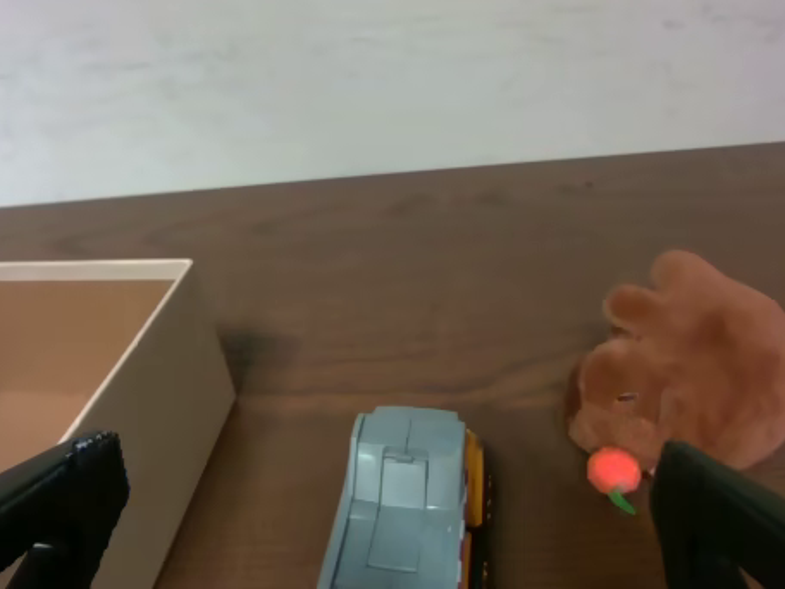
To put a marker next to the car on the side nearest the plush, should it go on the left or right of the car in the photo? right
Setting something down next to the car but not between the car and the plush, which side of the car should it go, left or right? left
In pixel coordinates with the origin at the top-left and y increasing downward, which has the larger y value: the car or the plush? the car
